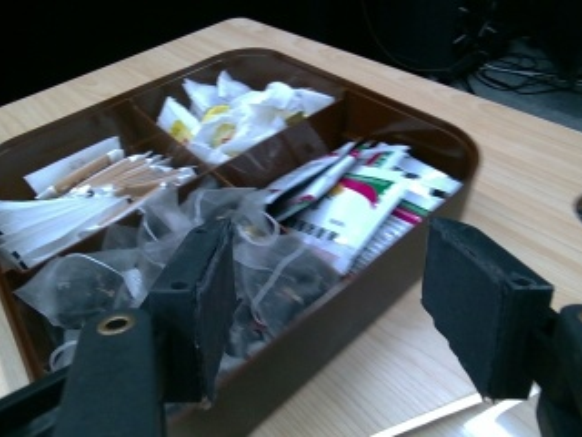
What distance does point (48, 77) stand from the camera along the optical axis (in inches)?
37.63

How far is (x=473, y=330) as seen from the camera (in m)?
0.078

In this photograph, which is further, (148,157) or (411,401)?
(148,157)

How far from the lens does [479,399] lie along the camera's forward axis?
19.2 centimetres

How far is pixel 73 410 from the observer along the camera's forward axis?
49mm

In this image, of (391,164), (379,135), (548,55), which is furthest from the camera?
(548,55)

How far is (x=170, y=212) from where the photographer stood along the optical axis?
0.740 ft

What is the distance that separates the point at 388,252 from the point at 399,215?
45 mm

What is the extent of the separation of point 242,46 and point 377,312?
42.7 cm

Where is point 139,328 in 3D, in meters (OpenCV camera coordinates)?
(-0.024, 0.018, 0.063)

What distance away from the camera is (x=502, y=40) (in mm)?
1782

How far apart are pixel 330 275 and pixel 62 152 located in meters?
0.236

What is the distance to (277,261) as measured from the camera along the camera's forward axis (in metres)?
0.191

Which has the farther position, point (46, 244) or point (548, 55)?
point (548, 55)

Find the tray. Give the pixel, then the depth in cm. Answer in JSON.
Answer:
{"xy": [450, 142], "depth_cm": 24.8}

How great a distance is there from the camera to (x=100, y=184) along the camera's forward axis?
0.921 feet

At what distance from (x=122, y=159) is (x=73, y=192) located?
0.046 meters

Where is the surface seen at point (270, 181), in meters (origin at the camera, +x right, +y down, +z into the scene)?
(-0.015, -0.028, 0.293)
